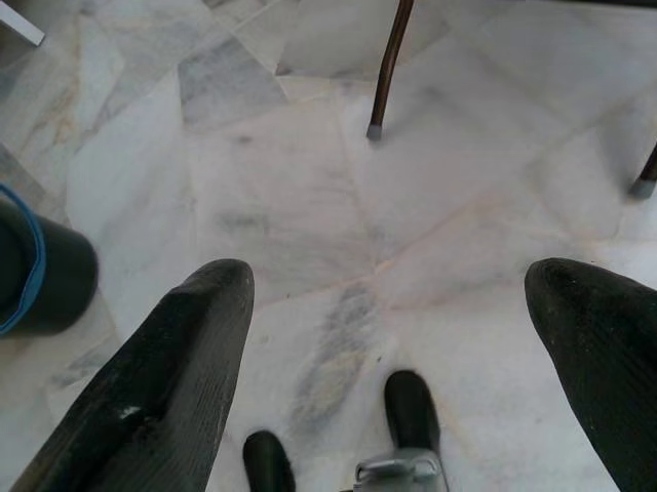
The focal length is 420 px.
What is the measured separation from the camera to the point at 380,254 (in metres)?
0.674

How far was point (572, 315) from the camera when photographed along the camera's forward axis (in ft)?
0.266

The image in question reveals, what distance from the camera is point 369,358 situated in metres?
0.641

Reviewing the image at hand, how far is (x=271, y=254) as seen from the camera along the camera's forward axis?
72.5 cm

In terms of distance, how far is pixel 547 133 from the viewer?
66.7cm

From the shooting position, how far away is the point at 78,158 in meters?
0.895

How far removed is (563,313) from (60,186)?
1033 millimetres

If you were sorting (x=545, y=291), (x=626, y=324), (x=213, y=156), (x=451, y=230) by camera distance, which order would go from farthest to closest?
(x=213, y=156) → (x=451, y=230) → (x=545, y=291) → (x=626, y=324)

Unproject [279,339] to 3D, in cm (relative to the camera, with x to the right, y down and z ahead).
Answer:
(-7.7, 16.4, 68.6)

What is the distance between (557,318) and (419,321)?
0.567 meters

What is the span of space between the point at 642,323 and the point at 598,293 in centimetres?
1.1

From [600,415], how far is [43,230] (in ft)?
2.852

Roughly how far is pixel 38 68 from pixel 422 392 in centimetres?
108.3

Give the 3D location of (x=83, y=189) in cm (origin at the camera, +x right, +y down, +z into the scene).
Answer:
(-51.4, -11.0, 87.9)

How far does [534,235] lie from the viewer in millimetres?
631

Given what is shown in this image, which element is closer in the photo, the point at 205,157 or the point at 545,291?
the point at 545,291

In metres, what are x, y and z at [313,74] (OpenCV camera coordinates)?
(-0.024, -0.317, 0.787)

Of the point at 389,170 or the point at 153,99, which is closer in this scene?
the point at 389,170

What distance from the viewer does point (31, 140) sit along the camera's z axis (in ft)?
3.074

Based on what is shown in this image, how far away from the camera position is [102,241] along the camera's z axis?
2.758 ft

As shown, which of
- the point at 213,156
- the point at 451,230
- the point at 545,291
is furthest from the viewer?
the point at 213,156

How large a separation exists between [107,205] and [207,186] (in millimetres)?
235

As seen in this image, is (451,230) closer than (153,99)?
Yes
